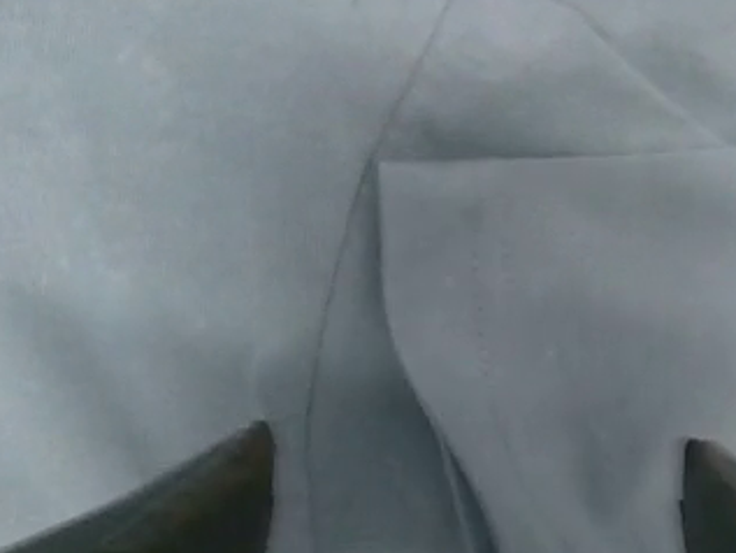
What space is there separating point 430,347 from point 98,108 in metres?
0.08

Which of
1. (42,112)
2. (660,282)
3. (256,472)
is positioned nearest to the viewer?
(256,472)

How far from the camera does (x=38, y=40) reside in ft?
0.57

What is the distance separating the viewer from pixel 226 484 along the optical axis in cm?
12.8

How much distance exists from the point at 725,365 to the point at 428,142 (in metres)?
0.09

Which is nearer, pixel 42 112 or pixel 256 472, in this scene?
pixel 256 472

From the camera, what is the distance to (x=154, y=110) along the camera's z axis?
0.18 metres

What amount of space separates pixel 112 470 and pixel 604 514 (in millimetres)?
108

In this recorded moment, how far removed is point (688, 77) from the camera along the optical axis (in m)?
0.19

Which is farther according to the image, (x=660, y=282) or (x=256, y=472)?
(x=660, y=282)

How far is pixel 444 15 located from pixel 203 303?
73 millimetres

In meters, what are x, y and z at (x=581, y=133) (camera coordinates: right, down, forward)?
(0.045, -0.030, 0.189)

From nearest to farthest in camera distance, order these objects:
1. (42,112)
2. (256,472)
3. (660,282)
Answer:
1. (256,472)
2. (42,112)
3. (660,282)

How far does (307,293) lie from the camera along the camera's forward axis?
0.612 ft

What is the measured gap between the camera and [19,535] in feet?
0.61

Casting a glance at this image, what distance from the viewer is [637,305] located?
197 mm

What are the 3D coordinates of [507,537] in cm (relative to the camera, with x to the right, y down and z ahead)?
(3.1, 5.9, 20.1)

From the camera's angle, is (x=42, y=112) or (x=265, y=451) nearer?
(x=265, y=451)

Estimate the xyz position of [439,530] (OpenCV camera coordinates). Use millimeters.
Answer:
(16, 56, 198)

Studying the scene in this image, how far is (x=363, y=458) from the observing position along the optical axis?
0.634 feet

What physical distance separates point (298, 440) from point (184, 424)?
23mm

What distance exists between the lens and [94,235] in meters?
0.18

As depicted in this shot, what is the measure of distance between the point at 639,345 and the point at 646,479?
33mm
